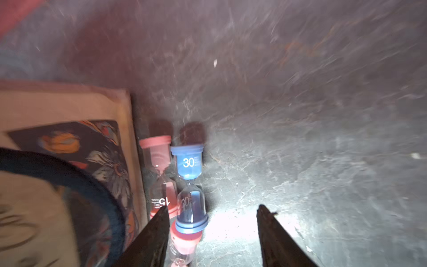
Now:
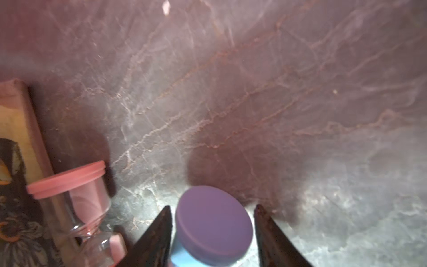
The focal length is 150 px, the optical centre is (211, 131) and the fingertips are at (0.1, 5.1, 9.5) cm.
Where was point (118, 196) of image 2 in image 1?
[173, 159]
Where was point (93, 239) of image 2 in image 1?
[161, 178]
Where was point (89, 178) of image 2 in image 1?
[163, 142]
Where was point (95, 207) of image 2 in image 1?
[166, 158]
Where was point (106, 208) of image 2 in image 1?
[170, 162]
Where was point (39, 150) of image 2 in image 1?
[130, 129]
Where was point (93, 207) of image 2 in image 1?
[165, 158]
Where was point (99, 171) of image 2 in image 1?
[168, 140]
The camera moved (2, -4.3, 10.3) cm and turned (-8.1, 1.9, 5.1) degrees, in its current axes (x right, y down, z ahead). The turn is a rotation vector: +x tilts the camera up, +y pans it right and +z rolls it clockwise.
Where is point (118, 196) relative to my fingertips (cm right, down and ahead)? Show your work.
Match in image 1: (173, 159)
Lens distortion: small
Corrected for the turn = (173, 159) rotated by (8.1, -1.9, -5.1) degrees = (170, 141)
Disparity in y = 141 − 196 = -55 px
Pixels from centre = 141 − 131 = 10 px
Depth = (focal length × move down − pixels from centre × move ahead) / disparity = (150 × (-4.3) − 10 × 10.3) / (-55) = (-645 − 103) / (-55) = -748 / (-55) = 13.6 cm
Right of the camera ≈ -8.4 cm
Down from the camera ≈ 5.5 cm
Offset = (right, down, depth) − fingertips = (-8.4, 5.5, 13.6) − (0.1, 5.1, 9.5) = (-8.5, 0.4, 4.1) cm
Would the fingertips close on that exact spot? no
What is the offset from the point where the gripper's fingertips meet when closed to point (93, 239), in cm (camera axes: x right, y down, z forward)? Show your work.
Match in image 1: (161, 178)
Lens distortion: small
Corrected for the turn = (161, 178) rotated by (8.1, -1.9, -5.1) degrees = (161, 160)
Disparity in y = 160 − 239 = -79 px
Pixels from centre = 160 − 131 = 29 px
Depth = (focal length × move down − pixels from centre × move ahead) / disparity = (150 × (-4.3) − 29 × 10.3) / (-79) = (-645 − 298.7) / (-79) = -943.7 / (-79) = 11.9 cm
Right of the camera ≈ -9.3 cm
Down from the camera ≈ 8.0 cm
Offset = (right, down, depth) − fingertips = (-9.3, 8.0, 11.9) − (0.1, 5.1, 9.5) = (-9.4, 2.9, 2.4) cm
Would the fingertips close on that exact spot? no
